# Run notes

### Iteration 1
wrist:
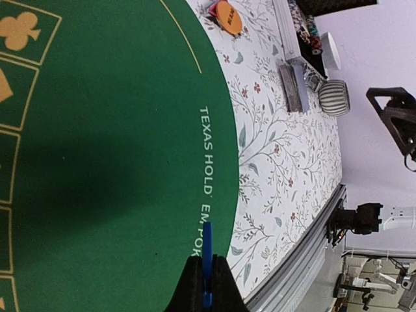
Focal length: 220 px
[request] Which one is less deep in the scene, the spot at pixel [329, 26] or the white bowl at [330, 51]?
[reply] Pretty sure it's the white bowl at [330, 51].

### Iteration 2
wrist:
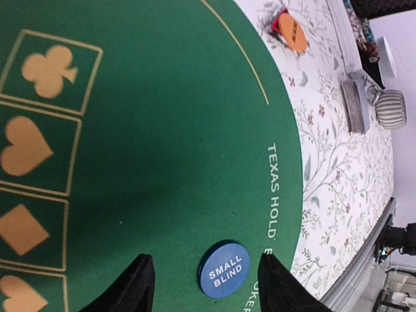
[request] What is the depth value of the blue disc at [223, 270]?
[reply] The depth is 15.3 centimeters.
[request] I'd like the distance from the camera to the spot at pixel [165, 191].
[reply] 13.5 centimeters from the camera.
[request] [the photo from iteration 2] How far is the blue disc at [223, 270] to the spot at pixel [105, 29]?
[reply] Best guess: 18.9 centimeters.
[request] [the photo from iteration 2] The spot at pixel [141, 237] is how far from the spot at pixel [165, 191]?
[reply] They're about 3.3 centimeters apart.
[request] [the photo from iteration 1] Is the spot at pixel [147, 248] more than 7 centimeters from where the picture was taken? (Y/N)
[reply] Y.
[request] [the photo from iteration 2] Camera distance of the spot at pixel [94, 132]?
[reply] It's roughly 11.3 centimeters from the lens.
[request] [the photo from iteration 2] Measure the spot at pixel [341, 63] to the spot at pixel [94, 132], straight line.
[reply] Just about 38.4 centimeters.
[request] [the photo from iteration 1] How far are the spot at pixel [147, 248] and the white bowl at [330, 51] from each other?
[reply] My estimate is 61.2 centimeters.
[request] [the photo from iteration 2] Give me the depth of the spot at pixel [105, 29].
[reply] About 11.6 centimeters.
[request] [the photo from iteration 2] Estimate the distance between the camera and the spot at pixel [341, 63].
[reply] 31.3 centimeters from the camera.
